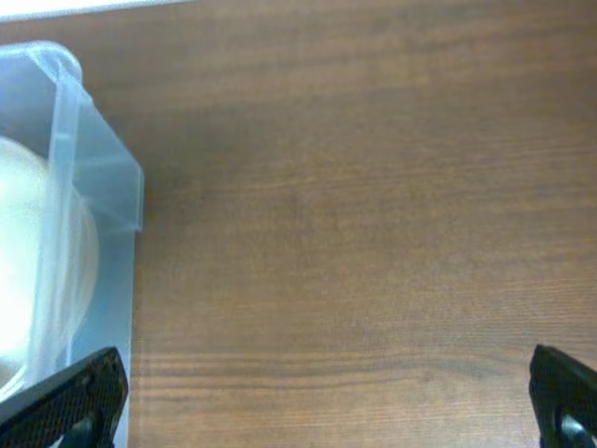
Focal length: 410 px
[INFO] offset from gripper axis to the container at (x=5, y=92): Left by 9.4in and up by 1.4in
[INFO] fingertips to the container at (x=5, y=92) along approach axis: 9.6in
